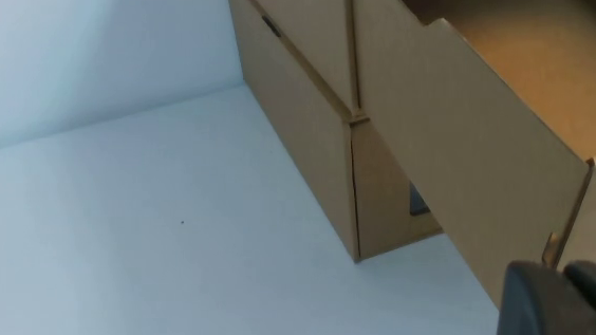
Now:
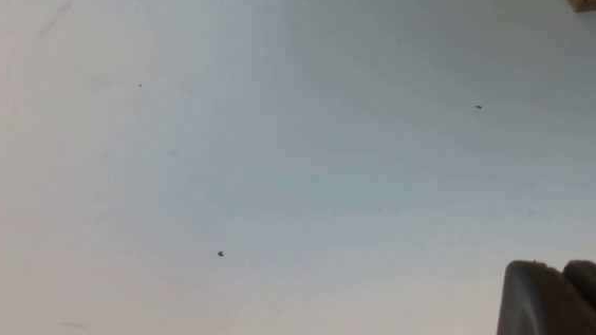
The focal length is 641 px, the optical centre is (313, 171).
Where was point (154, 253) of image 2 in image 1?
out of view
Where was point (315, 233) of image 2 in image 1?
out of view
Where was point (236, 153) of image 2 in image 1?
out of view
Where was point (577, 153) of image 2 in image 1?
out of view
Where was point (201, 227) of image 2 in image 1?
out of view
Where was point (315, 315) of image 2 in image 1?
out of view
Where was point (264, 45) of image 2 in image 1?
out of view
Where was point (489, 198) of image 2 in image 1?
out of view
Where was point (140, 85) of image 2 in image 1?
out of view
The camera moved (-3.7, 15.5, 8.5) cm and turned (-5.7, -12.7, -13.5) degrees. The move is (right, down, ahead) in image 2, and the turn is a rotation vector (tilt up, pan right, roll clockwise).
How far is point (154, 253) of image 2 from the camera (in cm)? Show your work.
Same point in image 1: out of view, so can't triangulate
Depth ≈ 30.0 cm
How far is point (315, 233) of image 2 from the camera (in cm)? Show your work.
Same point in image 1: out of view, so can't triangulate
Depth ≈ 30.1 cm
